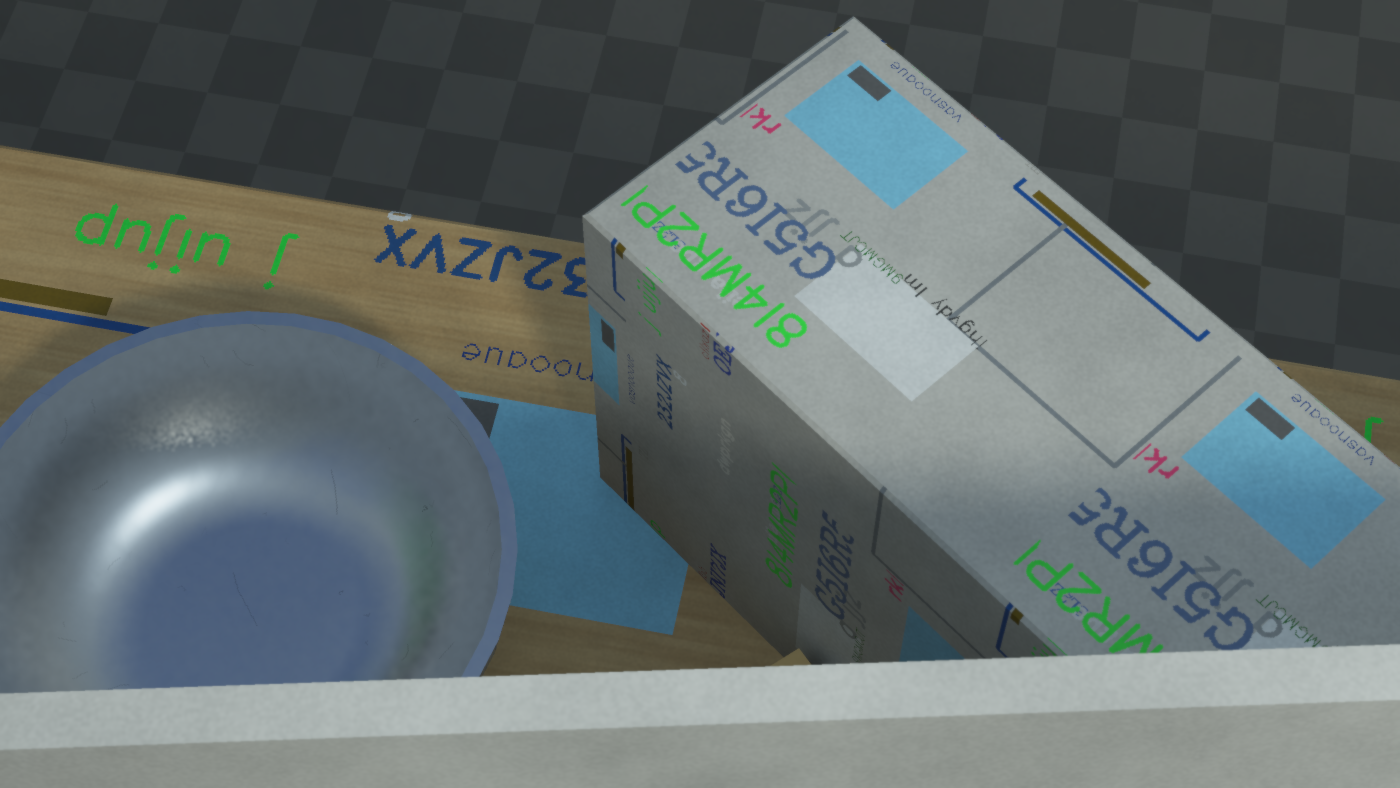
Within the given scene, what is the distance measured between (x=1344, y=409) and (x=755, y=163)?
0.522 feet

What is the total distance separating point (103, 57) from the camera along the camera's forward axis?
1.600 metres

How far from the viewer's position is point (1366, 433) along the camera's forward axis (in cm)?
51.1

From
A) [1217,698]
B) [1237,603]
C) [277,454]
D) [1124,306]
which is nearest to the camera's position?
[1217,698]

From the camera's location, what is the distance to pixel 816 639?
0.462m

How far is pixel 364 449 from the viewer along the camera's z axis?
0.496 metres

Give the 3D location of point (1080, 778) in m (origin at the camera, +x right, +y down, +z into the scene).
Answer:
(0.049, 0.050, 0.314)

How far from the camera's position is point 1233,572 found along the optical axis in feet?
1.269

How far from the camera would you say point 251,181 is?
155.0 cm

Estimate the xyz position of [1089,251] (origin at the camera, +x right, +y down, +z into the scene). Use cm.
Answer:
(6.7, -2.4, 41.8)

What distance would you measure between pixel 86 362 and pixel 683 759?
0.221 meters

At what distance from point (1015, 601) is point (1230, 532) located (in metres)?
0.037

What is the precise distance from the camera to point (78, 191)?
542 millimetres

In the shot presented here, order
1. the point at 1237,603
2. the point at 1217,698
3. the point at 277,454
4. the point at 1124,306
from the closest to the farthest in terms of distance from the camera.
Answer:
1. the point at 1217,698
2. the point at 1237,603
3. the point at 1124,306
4. the point at 277,454

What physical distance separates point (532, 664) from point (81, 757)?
0.193 metres

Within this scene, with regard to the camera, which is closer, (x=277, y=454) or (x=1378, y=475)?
(x=1378, y=475)

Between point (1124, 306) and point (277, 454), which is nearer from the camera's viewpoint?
point (1124, 306)

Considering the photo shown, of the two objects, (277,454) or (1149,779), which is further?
(277,454)

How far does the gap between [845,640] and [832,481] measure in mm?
52

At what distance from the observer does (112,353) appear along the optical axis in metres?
0.483

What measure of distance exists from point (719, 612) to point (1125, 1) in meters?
1.211

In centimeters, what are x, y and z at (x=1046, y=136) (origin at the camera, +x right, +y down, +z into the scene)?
(22.4, -16.6, 156.9)

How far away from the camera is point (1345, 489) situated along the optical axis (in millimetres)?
395
